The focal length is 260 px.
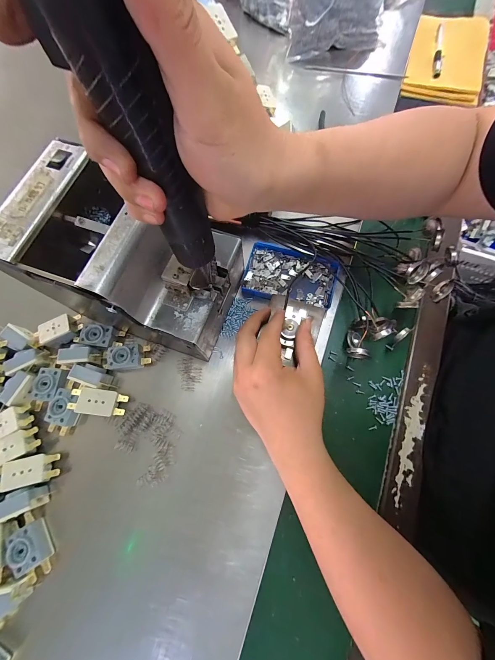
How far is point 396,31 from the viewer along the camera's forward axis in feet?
1.616

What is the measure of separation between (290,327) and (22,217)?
0.249 m

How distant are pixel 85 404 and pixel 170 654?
24.0cm

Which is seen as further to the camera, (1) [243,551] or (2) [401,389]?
(2) [401,389]

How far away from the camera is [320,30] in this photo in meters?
0.450

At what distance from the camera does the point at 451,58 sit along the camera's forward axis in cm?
46.9

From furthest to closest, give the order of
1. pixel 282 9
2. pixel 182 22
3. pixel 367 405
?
pixel 282 9, pixel 367 405, pixel 182 22

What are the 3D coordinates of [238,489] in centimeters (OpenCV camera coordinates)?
(-0.9, 16.5, 26.7)

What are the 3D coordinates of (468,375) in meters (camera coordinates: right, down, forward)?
(0.257, 0.053, 0.301)

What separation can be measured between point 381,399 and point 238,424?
175mm

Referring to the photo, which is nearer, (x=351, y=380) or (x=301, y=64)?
(x=351, y=380)

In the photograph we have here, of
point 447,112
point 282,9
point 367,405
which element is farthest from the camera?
point 282,9

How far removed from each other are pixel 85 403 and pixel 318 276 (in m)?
0.310

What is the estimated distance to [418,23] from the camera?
1.689 feet

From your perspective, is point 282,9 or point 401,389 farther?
point 282,9

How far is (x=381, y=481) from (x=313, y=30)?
2.329 ft

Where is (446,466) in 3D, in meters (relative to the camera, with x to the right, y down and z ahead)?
(0.214, 0.148, 0.279)

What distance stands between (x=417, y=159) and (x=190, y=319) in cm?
24.2

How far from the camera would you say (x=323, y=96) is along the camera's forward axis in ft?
1.789

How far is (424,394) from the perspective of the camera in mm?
311

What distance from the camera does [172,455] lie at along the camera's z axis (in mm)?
277

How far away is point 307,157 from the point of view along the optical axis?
161 mm

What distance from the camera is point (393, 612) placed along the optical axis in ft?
0.648
